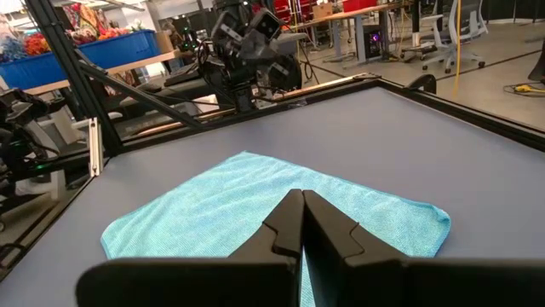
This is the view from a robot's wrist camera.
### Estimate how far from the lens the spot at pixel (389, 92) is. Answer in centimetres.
75.1 centimetres

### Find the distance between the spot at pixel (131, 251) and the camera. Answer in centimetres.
36.2 centimetres

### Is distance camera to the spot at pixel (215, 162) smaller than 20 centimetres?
no

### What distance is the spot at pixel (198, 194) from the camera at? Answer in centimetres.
46.5 centimetres

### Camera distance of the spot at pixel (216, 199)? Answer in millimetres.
436 millimetres

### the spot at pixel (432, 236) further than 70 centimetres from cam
no

